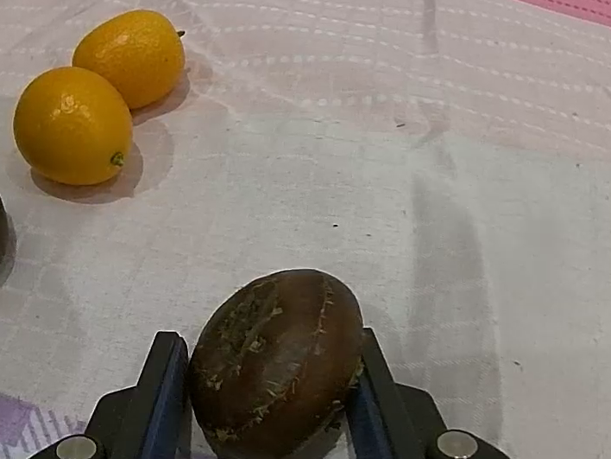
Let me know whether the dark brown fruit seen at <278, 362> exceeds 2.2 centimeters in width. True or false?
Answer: true
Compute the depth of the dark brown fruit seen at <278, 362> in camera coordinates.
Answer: Around 9.5 centimeters.
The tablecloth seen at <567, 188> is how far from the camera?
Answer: Roughly 15.6 centimeters.
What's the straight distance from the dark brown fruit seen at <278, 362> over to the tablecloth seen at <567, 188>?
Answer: Straight line: 12.1 centimeters.
